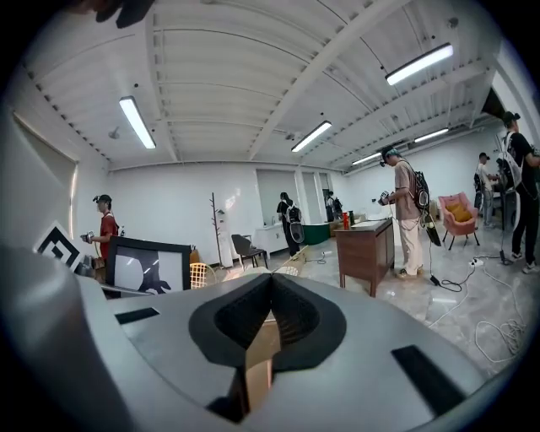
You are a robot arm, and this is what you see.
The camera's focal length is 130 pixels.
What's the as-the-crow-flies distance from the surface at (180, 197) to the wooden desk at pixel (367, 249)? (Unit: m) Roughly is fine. 3.8 m
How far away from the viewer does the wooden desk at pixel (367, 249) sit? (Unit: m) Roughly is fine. 1.1 m
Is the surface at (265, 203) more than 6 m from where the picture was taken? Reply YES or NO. NO
